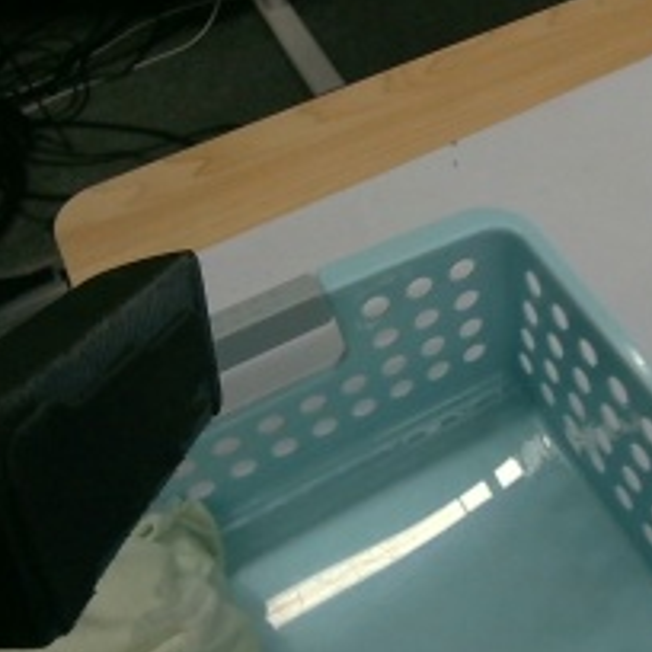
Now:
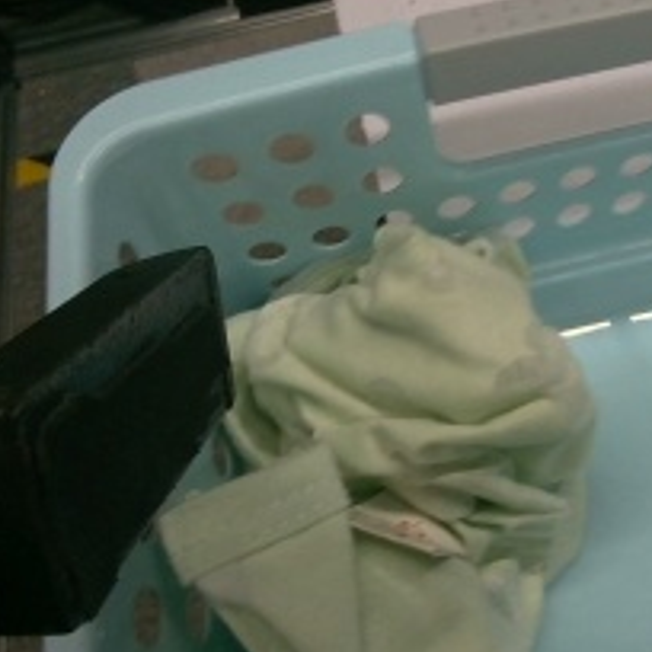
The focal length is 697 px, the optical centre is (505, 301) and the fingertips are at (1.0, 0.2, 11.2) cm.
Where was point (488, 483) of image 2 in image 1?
out of view
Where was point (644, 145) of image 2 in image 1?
[265, 412]
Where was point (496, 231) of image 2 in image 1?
[181, 498]
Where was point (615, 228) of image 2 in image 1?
[287, 465]
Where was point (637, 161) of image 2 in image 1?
[268, 422]
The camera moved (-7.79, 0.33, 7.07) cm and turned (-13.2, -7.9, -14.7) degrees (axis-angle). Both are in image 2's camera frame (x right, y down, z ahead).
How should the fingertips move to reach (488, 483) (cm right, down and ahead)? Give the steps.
Same point in image 1: out of view, so can't triangulate
Depth by eye ≈ 13.4 cm
Right of the camera = (x - centre x) × depth / focal length = (488 - 505) × 13.4 / 697 = -0.3 cm
Down from the camera = (y - centre y) × depth / focal length = (483 - 301) × 13.4 / 697 = 3.5 cm
From the fingertips = (right, down, depth) - fingertips = (-0.3, 3.5, 13.4) - (1.0, 0.2, 11.2) = (-1.3, 3.3, 2.2) cm
Would the fingertips close on that exact spot? no
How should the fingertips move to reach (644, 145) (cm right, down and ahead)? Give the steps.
Same point in image 1: (265, 412)
Lens distortion: small
With the camera's turn undone = (265, 412) rotated by (13.2, 7.9, 14.7) degrees = (369, 201)
Disparity in x = 369 - 644 = -275 px
Pixels from centre = 369 - 505 = -136 px
Depth = (focal length × move right - pixels from centre × move ahead) / disparity = (697 × (-7.79) - (-136) × 7.07) / (-275) = (-5429.63 - (-961.52)) / (-275) = -4468.11 / (-275) = 16.2 cm
Right of the camera = (x - centre x) × depth / focal length = (644 - 505) × 16.2 / 697 = 3.2 cm
Down from the camera = (y - centre y) × depth / focal length = (145 - 301) × 16.2 / 697 = -3.6 cm
From the fingertips = (right, down, depth) - fingertips = (3.2, -3.6, 16.2) - (1.0, 0.2, 11.2) = (2.2, -3.8, 5.0) cm
Would the fingertips close on that exact spot? no
